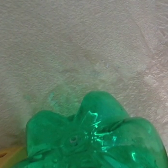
Centering the tool tip on the green bottle at (91, 157) calls for a sideways translation of 0.3 cm left.
Looking through the camera, the green bottle at (91, 157) is about 6.6 cm away.
